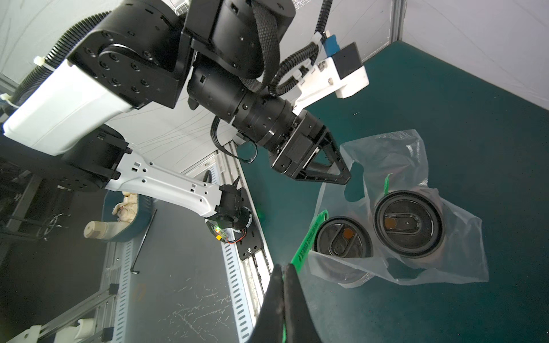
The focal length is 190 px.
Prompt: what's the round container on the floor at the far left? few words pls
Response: a bucket

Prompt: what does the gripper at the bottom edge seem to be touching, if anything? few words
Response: looks like a green printed strip

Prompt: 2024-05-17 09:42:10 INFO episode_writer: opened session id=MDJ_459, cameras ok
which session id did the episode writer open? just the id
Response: MDJ_459

Prompt: In three-dimensional space, how far apart are the spot at <118, 65> and the spot at <331, 44>?
Response: 21.7cm

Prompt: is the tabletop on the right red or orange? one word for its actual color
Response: green

